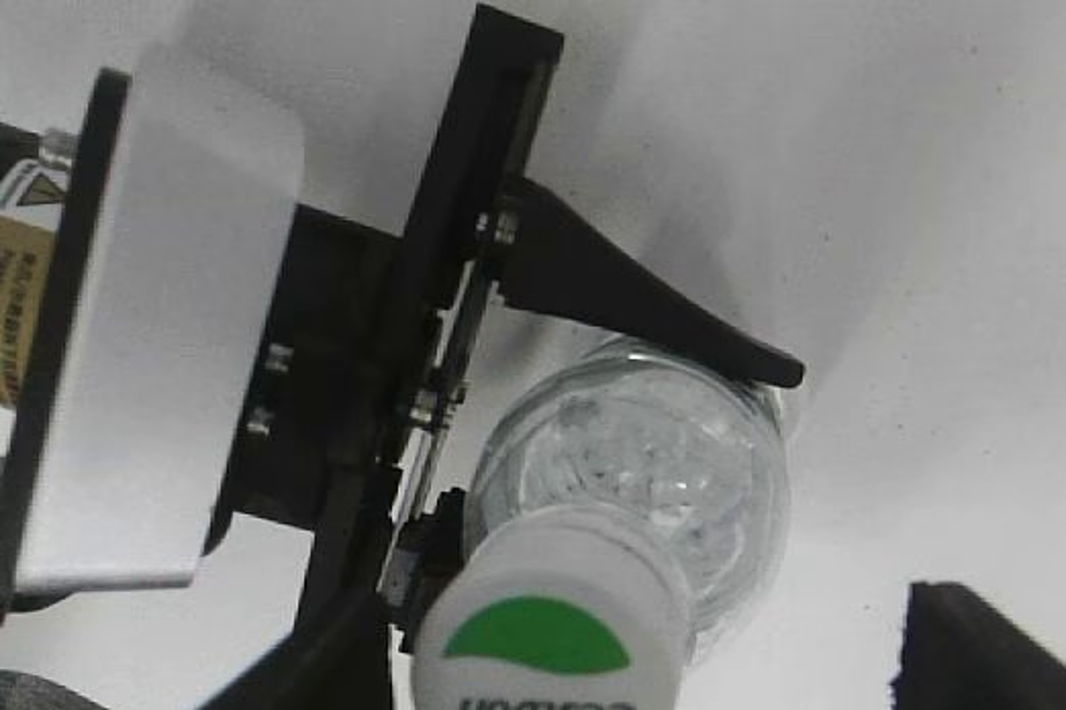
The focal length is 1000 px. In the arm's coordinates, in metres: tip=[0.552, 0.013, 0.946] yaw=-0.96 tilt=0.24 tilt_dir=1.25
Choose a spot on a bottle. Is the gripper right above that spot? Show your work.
Bottle: at (664, 511)
Going straight down, the gripper lands at: (649, 661)
Gap right in the image ≈ -0.005 m
Gap up in the image ≈ 0.003 m
Image right, in the arm's axes = (cos(yaw), sin(yaw)) = (cos(-0.96), sin(-0.96)) = (0.574, -0.819)
Image up, in the arm's axes = (-sin(yaw), cos(yaw)) = (0.819, 0.574)
Move = gap right · image right + gap up · image up = -0.005 · (0.574, -0.819) + 0.003 · (0.819, 0.574) = (0.000, 0.006) m
New position = tip + move = (0.552, 0.013) + (0.000, 0.006) = (0.552, 0.019) m
Distance to move = √(0.000² + 0.006²) = 0.006 m
Lined up (within 0.02 m)? 0.006 < 0.02, so yes
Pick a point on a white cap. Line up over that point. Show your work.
White cap: at (552, 651)
Going straight down, the gripper lands at: (649, 661)
Gap right in the image ≈ -0.010 m
Gap up in the image ≈ 0.005 m
Image right, in the arm's axes = (cos(yaw), sin(yaw)) = (cos(-0.96), sin(-0.96)) = (0.574, -0.819)
Image up, in the arm's axes = (-sin(yaw), cos(yaw)) = (0.819, 0.574)
Move = gap right · image right + gap up · image up = -0.010 · (0.574, -0.819) + 0.005 · (0.819, 0.574) = (-0.002, 0.011) m
New position = tip + move = (0.552, 0.013) + (-0.002, 0.011) = (0.550, 0.024) m
Distance to move = √((-0.002)² + 0.011²) = 0.011 m
Lined up before moving (within 0.02 m)? 0.011 < 0.02, so yes
